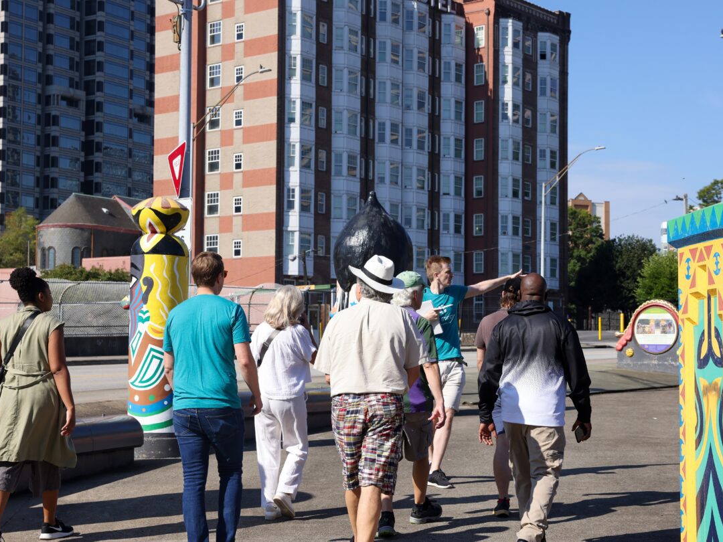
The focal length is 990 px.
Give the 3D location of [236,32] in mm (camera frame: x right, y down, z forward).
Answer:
(-7958, -15212, 63197)

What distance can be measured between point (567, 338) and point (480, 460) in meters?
4.58

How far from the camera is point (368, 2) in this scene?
66939 mm

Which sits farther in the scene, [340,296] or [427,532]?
[340,296]

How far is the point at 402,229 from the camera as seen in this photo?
11869 mm

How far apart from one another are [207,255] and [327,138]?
57999mm

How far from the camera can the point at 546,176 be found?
77.7 meters

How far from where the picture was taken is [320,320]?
38996 millimetres

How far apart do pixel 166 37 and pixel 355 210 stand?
57.6 feet

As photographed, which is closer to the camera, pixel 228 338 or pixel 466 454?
pixel 228 338

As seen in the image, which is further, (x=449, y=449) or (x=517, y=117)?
(x=517, y=117)

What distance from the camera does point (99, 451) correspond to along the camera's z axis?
32.2 ft

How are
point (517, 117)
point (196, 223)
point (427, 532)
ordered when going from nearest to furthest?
point (427, 532), point (196, 223), point (517, 117)

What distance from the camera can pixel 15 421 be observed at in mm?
6767

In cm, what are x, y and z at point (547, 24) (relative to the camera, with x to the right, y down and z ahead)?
(1489, -1977, 7954)

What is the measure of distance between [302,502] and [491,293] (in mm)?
60791

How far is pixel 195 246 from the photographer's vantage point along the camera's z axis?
62628mm

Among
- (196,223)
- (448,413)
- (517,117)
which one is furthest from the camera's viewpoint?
(517,117)

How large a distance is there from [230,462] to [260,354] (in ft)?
6.07

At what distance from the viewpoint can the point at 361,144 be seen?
217 ft

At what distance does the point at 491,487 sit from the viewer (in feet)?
30.4

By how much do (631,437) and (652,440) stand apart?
36 cm

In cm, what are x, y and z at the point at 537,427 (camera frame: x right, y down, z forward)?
(117, 103, 657)
